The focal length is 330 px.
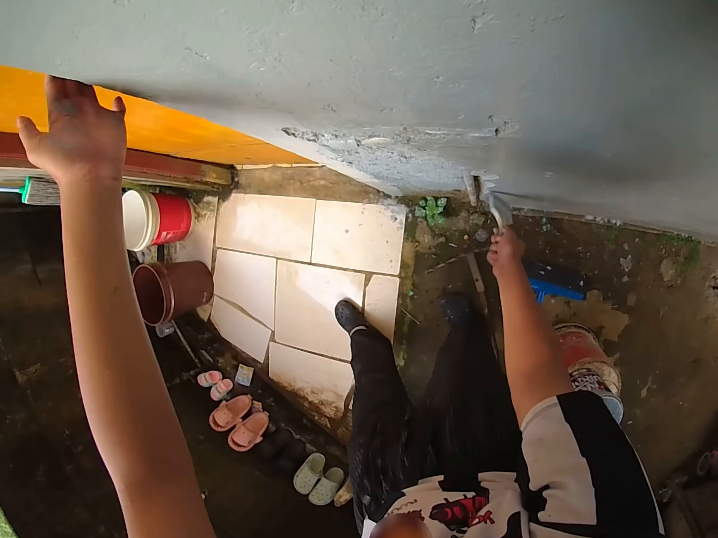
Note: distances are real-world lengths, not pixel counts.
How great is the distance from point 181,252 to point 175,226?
0.257 m

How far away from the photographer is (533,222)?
3.955 ft

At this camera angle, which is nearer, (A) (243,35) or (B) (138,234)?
(A) (243,35)

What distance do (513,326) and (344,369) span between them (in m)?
1.214

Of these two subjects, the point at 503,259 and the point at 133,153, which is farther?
the point at 133,153

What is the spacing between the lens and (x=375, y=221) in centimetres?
139.5

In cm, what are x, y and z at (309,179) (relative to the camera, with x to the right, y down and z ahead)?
(-22.9, -40.9, 146.2)

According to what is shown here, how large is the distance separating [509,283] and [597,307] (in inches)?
38.98

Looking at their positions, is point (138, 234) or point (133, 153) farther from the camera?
point (138, 234)

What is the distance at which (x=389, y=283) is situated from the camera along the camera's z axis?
1410mm

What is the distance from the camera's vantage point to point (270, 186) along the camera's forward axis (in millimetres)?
1548

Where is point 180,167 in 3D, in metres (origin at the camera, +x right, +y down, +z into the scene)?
(-0.762, -0.421, 1.203)

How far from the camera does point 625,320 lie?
3.699 ft

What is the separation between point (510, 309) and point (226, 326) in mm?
1630

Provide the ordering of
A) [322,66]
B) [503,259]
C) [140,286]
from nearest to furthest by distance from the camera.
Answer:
[322,66] < [503,259] < [140,286]

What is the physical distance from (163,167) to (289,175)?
1.957 feet

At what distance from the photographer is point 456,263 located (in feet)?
4.300

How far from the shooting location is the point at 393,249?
139.0 centimetres

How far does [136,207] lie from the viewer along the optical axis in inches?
52.75

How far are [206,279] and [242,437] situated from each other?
33.60 inches

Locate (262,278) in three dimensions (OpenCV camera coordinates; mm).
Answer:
(-488, 48, 1623)

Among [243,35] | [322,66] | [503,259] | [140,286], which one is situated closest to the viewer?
[243,35]

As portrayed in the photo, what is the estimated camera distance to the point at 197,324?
1765 millimetres
